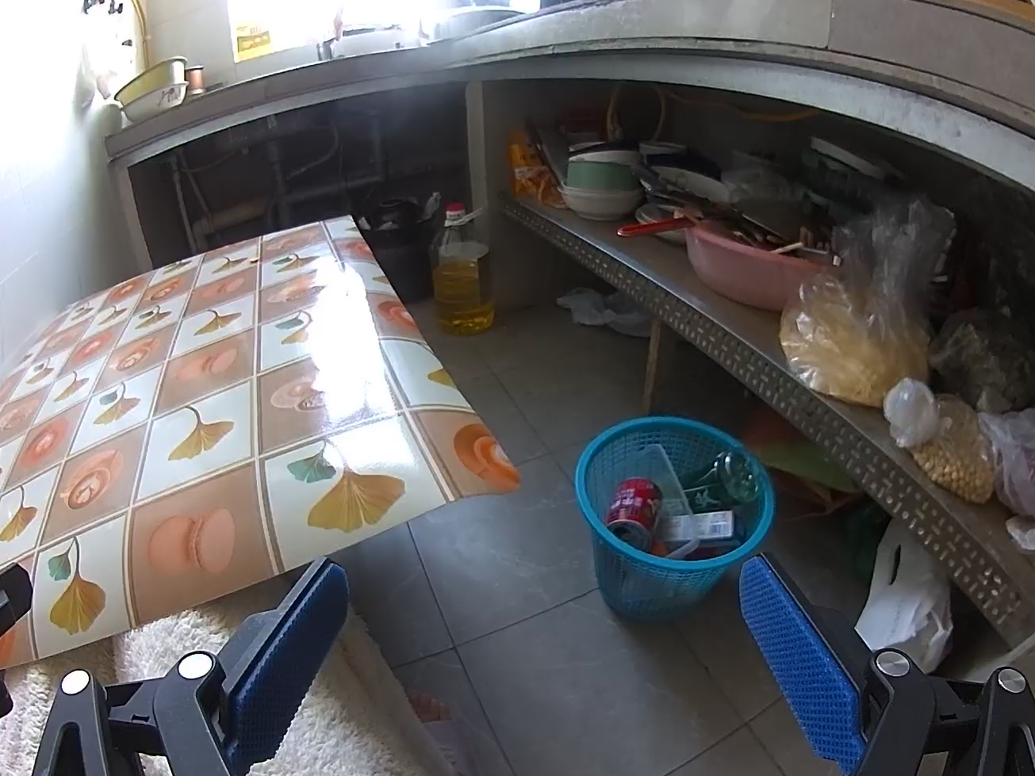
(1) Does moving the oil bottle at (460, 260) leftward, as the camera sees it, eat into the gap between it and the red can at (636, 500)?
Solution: no
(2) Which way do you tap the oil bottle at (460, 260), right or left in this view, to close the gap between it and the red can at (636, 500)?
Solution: right
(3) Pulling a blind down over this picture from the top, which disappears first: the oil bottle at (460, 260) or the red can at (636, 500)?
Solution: the oil bottle
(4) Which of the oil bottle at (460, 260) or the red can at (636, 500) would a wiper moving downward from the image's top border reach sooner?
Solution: the oil bottle
